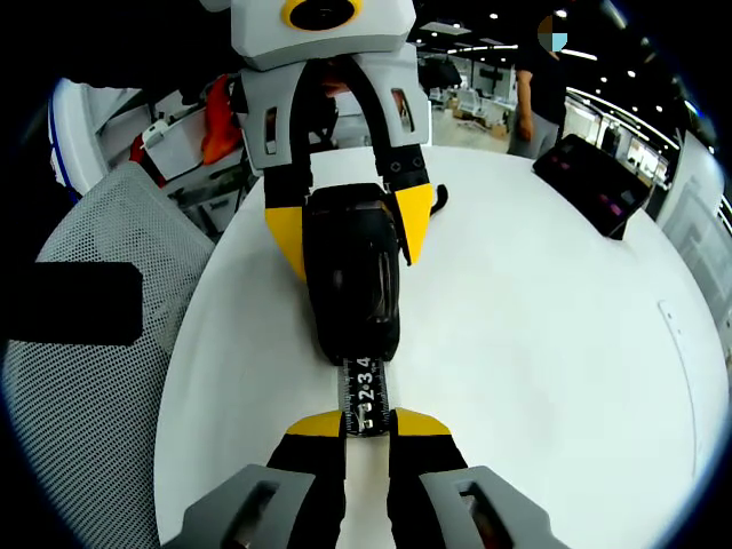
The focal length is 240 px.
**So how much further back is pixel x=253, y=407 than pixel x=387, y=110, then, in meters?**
0.031 meters

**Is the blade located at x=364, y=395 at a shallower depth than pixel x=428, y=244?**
Yes

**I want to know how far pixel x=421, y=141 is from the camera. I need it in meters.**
0.108 meters

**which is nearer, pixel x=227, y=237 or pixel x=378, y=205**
Pixel x=378, y=205

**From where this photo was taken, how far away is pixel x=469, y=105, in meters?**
2.853 meters

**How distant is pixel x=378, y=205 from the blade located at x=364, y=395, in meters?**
0.096 meters

